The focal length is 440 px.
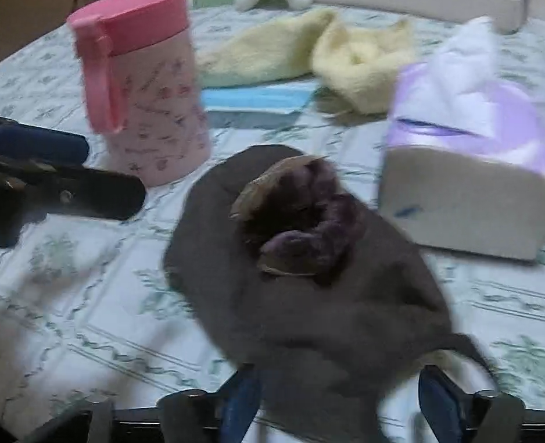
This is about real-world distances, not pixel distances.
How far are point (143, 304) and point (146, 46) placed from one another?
158 mm

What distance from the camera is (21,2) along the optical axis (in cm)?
129.1

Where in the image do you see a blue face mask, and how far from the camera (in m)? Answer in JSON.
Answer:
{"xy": [258, 99], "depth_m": 0.388}

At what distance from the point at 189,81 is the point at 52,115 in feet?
0.778

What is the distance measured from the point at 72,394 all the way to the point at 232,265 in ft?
0.352

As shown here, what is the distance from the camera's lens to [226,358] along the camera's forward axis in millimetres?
196

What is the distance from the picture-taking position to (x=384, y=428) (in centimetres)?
16.0

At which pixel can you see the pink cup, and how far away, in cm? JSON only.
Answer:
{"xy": [143, 82], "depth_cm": 26.7}

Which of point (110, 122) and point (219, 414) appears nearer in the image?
point (219, 414)

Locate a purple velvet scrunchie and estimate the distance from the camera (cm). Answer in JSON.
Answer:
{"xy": [294, 222], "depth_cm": 20.1}

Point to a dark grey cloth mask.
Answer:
(316, 308)

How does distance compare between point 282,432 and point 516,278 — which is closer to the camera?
point 282,432

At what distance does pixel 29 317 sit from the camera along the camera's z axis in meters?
0.233

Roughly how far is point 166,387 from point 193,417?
4.53 inches

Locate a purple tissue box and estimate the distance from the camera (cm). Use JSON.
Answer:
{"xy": [474, 175], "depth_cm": 18.9}

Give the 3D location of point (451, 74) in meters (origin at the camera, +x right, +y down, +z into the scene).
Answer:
(0.096, -0.085, 0.218)

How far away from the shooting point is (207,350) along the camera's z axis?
0.203 metres

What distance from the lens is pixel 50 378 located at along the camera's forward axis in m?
0.200

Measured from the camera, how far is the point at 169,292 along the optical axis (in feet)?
0.765

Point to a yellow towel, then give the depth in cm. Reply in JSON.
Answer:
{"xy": [340, 53], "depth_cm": 36.9}

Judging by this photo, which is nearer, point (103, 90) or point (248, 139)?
point (103, 90)

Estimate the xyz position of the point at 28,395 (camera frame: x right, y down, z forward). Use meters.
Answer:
(-0.136, 0.087, 0.194)

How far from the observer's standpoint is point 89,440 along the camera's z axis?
7.4 cm
